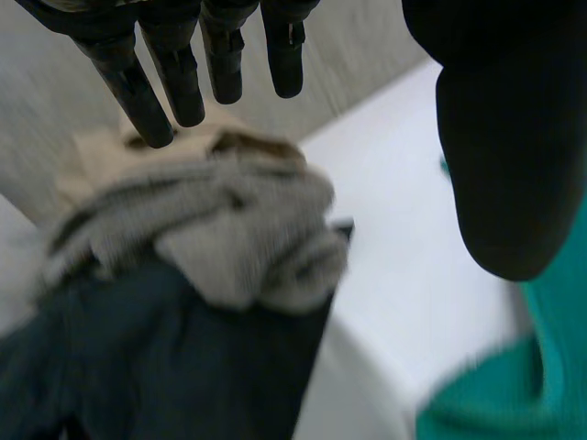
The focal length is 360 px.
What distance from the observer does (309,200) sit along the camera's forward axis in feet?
0.999

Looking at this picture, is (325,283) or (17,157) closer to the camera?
(325,283)

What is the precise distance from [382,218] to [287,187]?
12.9 centimetres

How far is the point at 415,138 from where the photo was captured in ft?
1.602

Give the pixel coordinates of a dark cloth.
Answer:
(138, 368)

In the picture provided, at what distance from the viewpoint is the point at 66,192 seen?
46.8 cm

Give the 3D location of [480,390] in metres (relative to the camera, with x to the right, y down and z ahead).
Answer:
(0.118, 0.106, 0.226)

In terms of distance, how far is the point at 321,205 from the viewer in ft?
1.017

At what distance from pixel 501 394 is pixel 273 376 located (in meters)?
0.152

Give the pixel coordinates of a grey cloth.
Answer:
(221,230)

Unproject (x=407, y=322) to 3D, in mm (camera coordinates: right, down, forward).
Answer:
(88, 77, 280)

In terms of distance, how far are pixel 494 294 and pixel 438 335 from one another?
55 mm

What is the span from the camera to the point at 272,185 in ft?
1.022

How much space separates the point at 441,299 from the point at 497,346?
5.3cm

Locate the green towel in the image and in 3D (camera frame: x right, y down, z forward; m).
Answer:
(514, 386), at (0.137, 0.102, 0.222)

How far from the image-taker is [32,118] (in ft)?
1.786

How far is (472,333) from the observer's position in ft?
0.842

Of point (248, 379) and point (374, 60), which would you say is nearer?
point (248, 379)

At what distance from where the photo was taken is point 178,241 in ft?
0.919

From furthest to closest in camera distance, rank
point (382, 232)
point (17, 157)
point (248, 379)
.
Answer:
point (17, 157), point (382, 232), point (248, 379)
